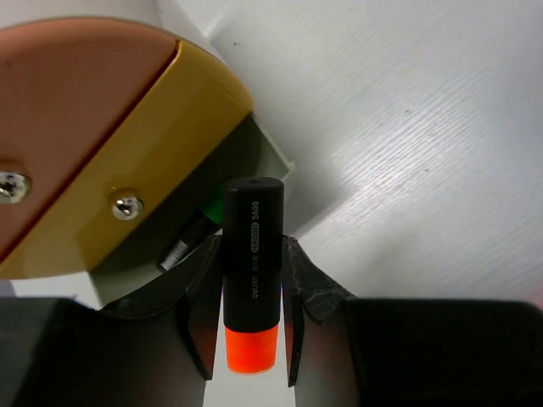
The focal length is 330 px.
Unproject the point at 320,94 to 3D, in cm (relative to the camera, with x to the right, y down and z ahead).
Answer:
(5.3, -10.8, 32.0)

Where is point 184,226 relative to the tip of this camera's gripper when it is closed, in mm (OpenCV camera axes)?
(-73, 3, 175)

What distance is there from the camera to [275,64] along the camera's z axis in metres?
0.344

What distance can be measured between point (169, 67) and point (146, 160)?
0.069 meters

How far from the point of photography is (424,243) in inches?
10.70

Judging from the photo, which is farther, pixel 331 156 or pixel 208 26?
pixel 208 26

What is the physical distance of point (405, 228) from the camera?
0.279m

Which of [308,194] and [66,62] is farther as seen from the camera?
[308,194]

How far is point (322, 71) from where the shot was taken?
0.321 metres

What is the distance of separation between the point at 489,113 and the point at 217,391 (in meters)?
0.362

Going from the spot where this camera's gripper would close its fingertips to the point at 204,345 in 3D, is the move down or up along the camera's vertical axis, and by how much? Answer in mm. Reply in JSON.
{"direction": "down", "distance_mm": 22}

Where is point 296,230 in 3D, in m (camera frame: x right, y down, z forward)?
(0.030, 0.023, 0.322)

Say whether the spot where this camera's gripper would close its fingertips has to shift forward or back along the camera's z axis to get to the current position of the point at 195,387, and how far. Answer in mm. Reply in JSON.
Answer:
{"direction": "back", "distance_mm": 64}

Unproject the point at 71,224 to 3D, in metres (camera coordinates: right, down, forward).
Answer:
(-0.135, 0.012, 0.230)

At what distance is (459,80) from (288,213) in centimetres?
18.3

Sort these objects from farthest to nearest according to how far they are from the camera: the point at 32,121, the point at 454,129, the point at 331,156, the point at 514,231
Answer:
the point at 331,156, the point at 454,129, the point at 514,231, the point at 32,121

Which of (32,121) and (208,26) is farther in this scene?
(208,26)

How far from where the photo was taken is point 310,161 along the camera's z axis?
32.0 centimetres

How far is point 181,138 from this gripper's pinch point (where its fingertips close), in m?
0.108

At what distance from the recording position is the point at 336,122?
0.311m

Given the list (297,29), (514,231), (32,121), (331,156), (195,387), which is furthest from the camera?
(297,29)

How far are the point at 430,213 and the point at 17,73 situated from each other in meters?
0.281

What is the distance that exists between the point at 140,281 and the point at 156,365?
274 millimetres

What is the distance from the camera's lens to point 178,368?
69 mm

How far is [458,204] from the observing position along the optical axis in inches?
10.33

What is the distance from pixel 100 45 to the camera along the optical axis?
0.147 metres

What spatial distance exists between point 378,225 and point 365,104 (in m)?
0.109
